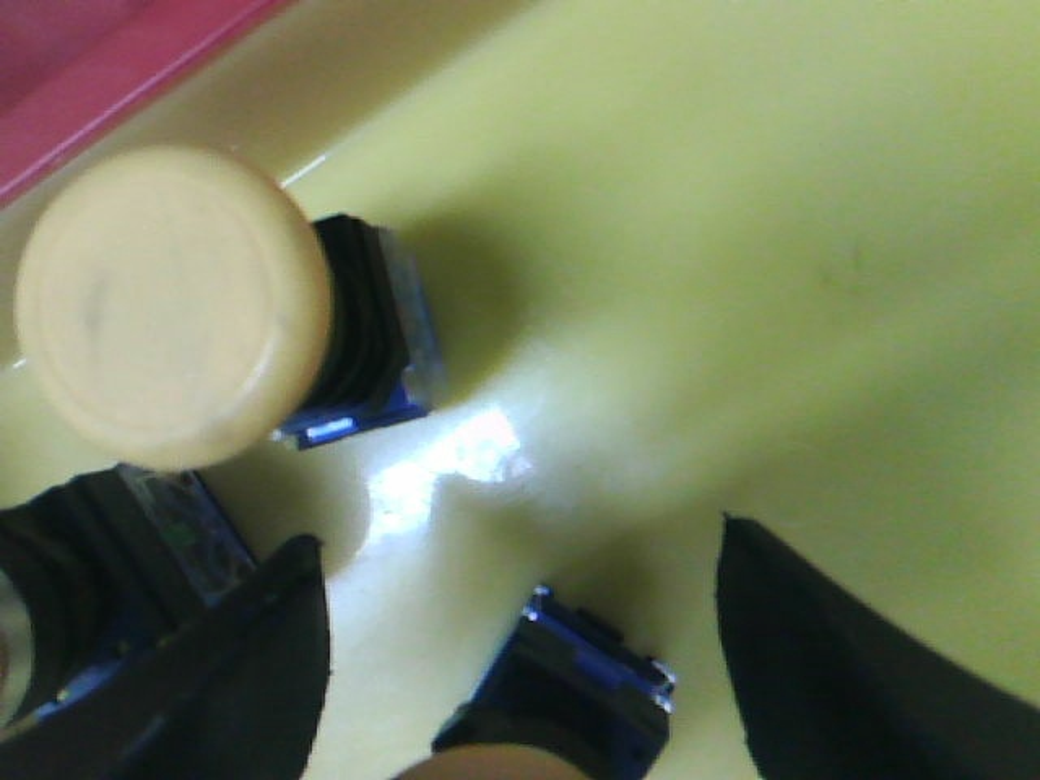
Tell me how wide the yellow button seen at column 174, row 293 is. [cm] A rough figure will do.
4 cm
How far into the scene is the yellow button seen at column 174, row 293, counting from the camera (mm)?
93 mm
